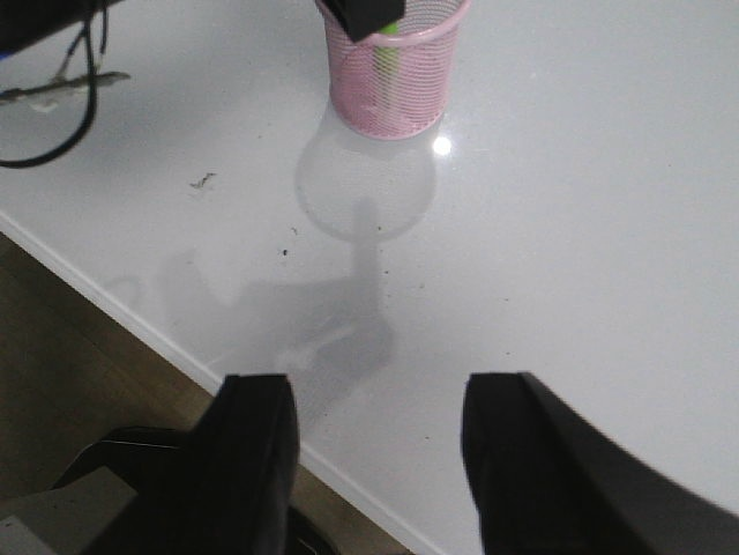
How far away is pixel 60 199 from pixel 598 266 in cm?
34.7

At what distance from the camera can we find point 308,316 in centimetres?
34.6

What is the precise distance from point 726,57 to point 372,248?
0.292m

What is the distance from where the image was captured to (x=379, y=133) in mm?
381

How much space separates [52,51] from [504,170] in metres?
0.333

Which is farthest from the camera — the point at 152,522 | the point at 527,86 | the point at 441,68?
the point at 527,86

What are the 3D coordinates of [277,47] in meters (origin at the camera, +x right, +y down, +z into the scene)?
(-0.064, -0.157, 0.415)

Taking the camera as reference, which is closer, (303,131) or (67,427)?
(303,131)

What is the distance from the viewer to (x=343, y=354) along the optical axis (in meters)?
0.338

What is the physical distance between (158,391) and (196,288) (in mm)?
859

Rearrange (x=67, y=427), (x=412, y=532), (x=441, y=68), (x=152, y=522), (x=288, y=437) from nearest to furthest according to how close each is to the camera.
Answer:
(x=152, y=522) < (x=288, y=437) < (x=412, y=532) < (x=441, y=68) < (x=67, y=427)

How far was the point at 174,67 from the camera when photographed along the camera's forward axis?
409 mm

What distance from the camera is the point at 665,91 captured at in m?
0.399

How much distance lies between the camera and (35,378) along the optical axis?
113.4 cm

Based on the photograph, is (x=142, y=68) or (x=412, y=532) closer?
(x=412, y=532)

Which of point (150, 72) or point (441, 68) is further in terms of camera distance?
point (150, 72)

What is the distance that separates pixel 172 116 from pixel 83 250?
0.109 meters

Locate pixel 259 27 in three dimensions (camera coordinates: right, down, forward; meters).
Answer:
(-0.078, -0.174, 0.421)

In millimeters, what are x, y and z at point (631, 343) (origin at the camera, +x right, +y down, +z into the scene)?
(157, 47, 339)

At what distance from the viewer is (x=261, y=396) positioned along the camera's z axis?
4.09 inches

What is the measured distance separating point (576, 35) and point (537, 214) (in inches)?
5.83

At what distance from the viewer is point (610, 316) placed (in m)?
0.345

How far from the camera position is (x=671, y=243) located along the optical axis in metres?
0.361
